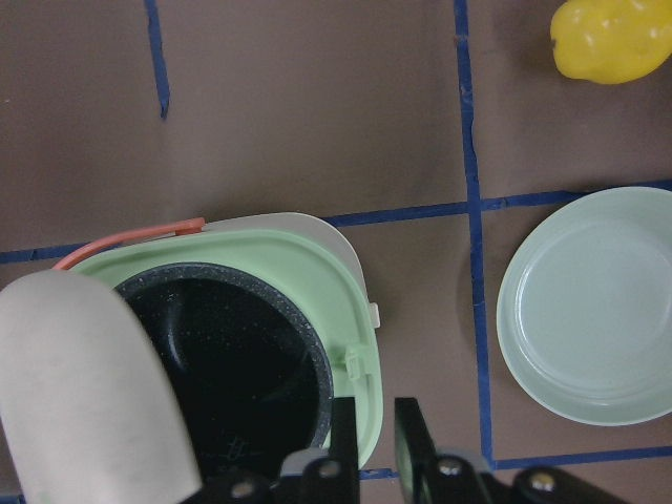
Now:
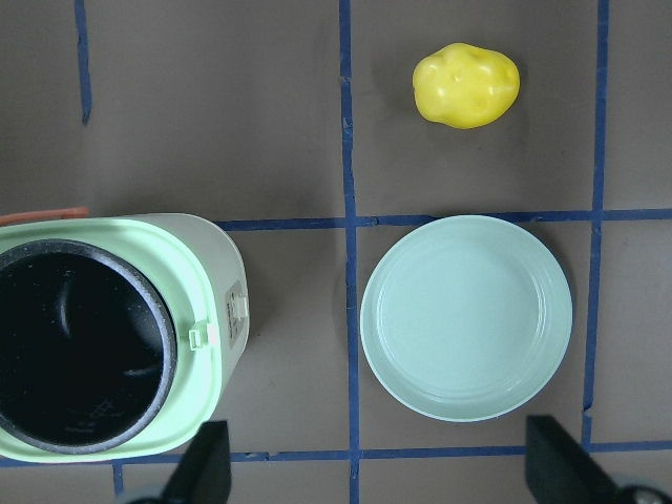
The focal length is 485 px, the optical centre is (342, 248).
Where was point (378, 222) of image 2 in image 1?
[507, 203]
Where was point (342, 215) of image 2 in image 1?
[465, 199]
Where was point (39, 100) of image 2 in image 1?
[110, 95]
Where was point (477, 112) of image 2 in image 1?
[635, 62]
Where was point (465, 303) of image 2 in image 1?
[615, 291]
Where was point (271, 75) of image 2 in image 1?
[373, 41]
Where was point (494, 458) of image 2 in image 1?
[648, 461]
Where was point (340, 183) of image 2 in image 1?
[460, 161]
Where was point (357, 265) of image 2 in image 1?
[484, 254]
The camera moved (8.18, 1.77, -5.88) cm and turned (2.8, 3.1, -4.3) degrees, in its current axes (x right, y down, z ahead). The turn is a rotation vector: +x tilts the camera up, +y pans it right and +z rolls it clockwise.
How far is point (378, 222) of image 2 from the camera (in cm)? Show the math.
In image 1: (507, 203)
Lens distortion: small
With the camera's turn undone = (507, 203) rotated by (-2.8, -3.1, 4.3) degrees = (480, 239)
Shift in x = 480 - 378 = 102 px
Pixels from centre = 480 - 342 = 138 px
Depth = (focal length * move right - pixels from centre * move ahead) / shift = (485 * 8.18 - 138 * (-5.88)) / 102 = (3967.3 - (-811.44)) / 102 = 4778.74 / 102 = 46.9 cm
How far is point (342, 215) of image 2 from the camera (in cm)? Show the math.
In image 1: (465, 199)
Lens distortion: small
With the camera's turn undone = (465, 199) rotated by (-2.8, -3.1, 4.3) degrees = (439, 232)
Shift in x = 439 - 342 = 97 px
Pixels from centre = 439 - 342 = 97 px
Depth = (focal length * move right - pixels from centre * move ahead) / shift = (485 * 8.18 - 97 * (-5.88)) / 97 = (3967.3 - (-570.36)) / 97 = 4537.66 / 97 = 46.8 cm
